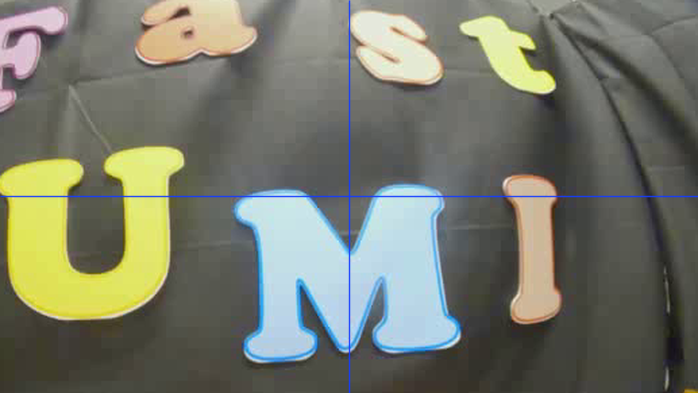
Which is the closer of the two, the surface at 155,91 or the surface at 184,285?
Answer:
It looks like the surface at 184,285 is nearer.
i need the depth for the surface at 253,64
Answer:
About 897 millimetres from the camera.
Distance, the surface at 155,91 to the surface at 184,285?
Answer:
Around 468 millimetres, point to point.
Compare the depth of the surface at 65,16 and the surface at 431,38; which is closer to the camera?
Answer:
the surface at 65,16
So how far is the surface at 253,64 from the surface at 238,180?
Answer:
About 318 millimetres apart.
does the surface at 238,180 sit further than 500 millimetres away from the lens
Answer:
Yes.
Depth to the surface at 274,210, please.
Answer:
Estimated at 778 millimetres.
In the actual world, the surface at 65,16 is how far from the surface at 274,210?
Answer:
Roughly 773 millimetres.
